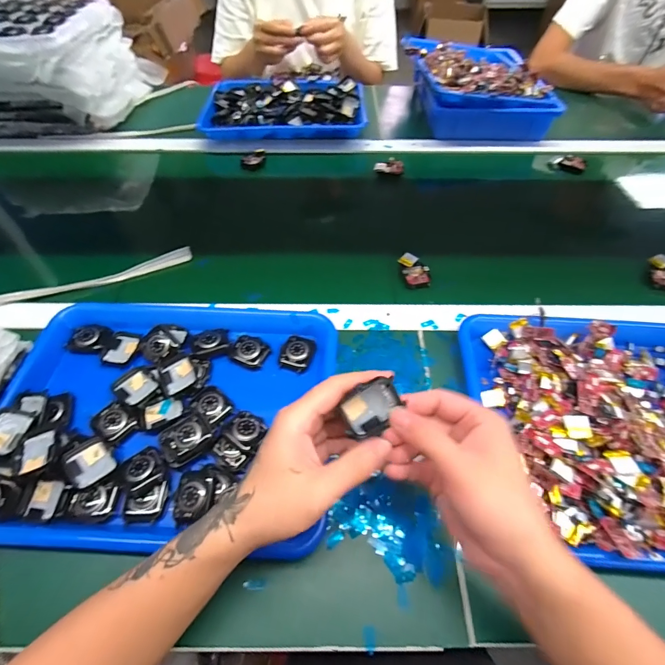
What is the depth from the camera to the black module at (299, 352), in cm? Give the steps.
Opposite edges: (303, 337), (291, 370)
Physical size parallel to the image plane ~ 4.2 cm
Size in the image = sqrt((303 - 291)**2 + (370 - 337)**2) = 35 px
Focal length ~ 360 px
Depth = focal length * physical size / size in the image = 360 * 4.2 / 35 = 43.2 cm
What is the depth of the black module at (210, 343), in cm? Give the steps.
Opposite edges: (190, 348), (228, 337)
Physical size parallel to the image plane ~ 4.7 cm
Size in the image = sqrt((228 - 190)**2 + (348 - 337)**2) = 40 px
Depth = focal length * physical size / size in the image = 360 * 4.7 / 40 = 42.3 cm
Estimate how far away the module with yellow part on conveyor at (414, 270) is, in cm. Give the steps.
Opposite edges: (411, 253), (411, 288)
Physical size parallel to the image plane ~ 4.9 cm
Size in the image = 288 - 253 = 35 px
Depth = focal length * physical size / size in the image = 360 * 4.9 / 35 = 50.4 cm
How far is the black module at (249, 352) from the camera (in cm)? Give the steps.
Opposite edges: (233, 343), (265, 359)
Physical size parallel to the image plane ~ 4.3 cm
Size in the image = sqrt((265 - 233)**2 + (359 - 343)**2) = 36 px
Depth = focal length * physical size / size in the image = 360 * 4.3 / 36 = 43.0 cm
